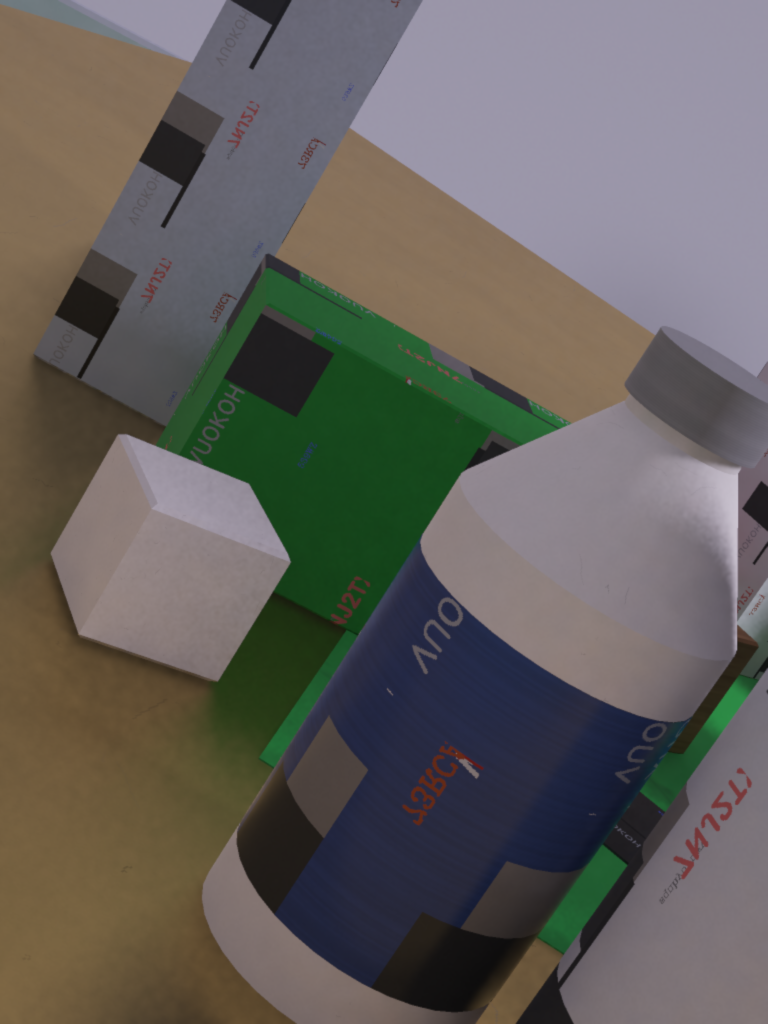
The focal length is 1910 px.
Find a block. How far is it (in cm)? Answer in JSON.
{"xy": [168, 559], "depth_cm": 47.2}
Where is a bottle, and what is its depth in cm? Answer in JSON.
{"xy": [499, 708], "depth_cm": 35.6}
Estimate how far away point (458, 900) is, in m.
0.368
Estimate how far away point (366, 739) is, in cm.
36.9
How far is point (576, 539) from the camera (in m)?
0.352
